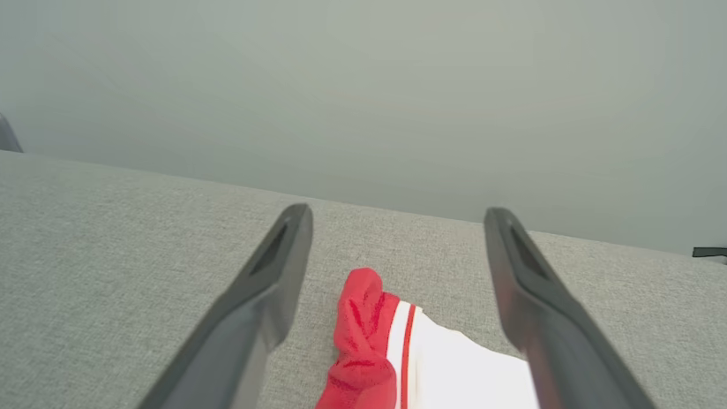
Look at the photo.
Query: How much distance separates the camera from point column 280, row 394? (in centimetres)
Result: The depth is 23.9 cm.
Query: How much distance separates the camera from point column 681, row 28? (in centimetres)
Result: The depth is 39.7 cm.
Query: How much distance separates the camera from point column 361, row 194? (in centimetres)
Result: The depth is 63.7 cm.
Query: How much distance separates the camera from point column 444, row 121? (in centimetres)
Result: The depth is 52.8 cm.
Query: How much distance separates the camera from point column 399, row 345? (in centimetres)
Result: The depth is 25.7 cm.
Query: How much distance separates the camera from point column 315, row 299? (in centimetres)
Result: The depth is 29.0 cm.
